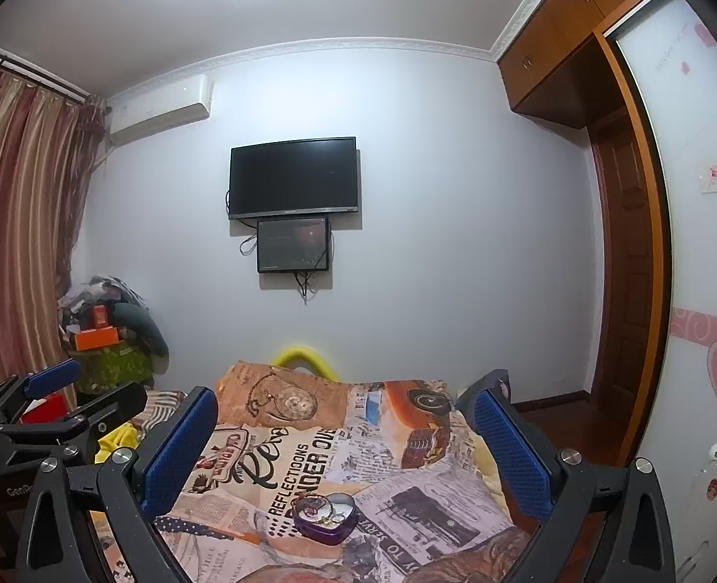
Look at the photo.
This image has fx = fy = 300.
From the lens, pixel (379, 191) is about 164.1cm away.
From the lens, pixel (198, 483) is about 44.2cm away.
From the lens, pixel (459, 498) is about 41.2cm away.
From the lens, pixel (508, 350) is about 172.8cm away.
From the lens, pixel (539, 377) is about 175.2cm away.
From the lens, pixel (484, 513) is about 36.2cm away.
